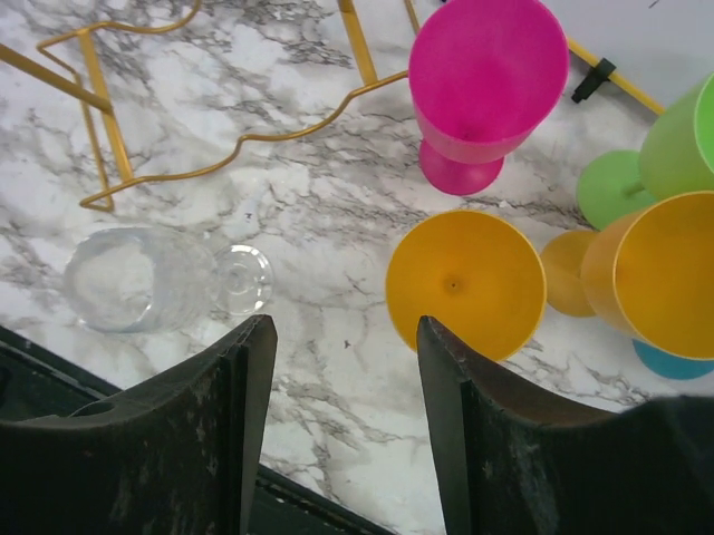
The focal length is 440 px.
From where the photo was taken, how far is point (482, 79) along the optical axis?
28.7 cm

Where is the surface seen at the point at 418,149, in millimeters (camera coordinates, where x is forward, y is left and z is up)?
(398, -53, 110)

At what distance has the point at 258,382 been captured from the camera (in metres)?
0.124

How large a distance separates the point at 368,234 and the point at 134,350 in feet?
0.855

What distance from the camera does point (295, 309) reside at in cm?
41.1

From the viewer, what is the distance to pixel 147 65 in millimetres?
437

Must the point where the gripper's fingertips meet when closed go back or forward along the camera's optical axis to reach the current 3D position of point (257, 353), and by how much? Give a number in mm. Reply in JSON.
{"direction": "back", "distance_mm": 27}

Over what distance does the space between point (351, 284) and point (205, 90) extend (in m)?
0.240

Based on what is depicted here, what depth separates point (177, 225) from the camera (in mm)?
429

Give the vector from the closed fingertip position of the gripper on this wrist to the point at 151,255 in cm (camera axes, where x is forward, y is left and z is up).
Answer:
(9.1, 11.0, 2.8)

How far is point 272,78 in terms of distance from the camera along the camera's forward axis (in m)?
0.419

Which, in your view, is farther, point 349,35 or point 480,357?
point 349,35

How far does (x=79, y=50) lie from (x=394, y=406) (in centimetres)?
48.0

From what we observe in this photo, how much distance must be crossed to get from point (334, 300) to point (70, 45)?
385mm

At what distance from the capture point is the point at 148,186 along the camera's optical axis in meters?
0.435

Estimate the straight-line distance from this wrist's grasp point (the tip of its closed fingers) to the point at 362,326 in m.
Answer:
0.255

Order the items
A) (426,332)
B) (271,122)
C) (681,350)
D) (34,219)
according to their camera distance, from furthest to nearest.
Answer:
(34,219) → (271,122) → (681,350) → (426,332)

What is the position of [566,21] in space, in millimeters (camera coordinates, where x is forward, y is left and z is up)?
(351, -167, 202)

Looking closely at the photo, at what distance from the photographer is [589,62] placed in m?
0.356

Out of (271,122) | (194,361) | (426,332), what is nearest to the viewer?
(194,361)

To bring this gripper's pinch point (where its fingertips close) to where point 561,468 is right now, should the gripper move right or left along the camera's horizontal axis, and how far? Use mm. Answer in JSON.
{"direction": "right", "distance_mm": 28}

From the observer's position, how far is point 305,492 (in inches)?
16.00

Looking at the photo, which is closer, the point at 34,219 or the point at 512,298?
the point at 512,298

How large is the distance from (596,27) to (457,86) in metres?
0.152

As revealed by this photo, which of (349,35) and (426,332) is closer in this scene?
(426,332)

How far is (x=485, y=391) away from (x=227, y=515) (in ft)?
0.208

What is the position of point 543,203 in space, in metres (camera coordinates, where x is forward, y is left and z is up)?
(0.382, -0.161, 0.059)
